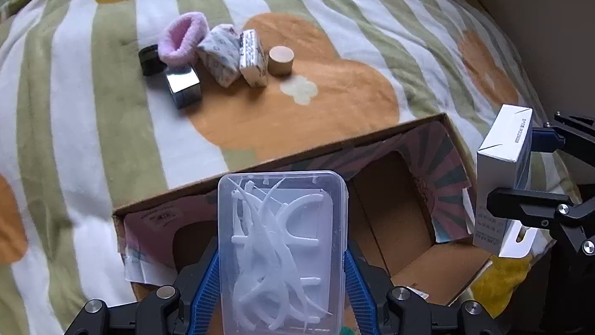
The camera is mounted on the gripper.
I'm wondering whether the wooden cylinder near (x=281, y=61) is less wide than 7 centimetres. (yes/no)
Yes
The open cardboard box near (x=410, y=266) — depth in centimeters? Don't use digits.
Twenty-six centimetres
